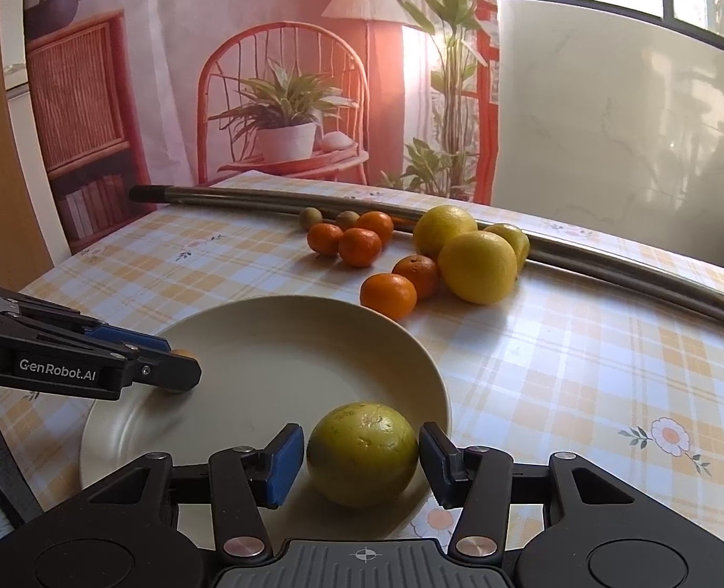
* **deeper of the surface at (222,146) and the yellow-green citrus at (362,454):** surface at (222,146)
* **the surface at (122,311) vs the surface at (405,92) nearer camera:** surface at (122,311)
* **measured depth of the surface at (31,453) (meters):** 0.178
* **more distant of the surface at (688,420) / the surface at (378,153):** surface at (378,153)
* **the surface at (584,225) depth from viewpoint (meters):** 1.272
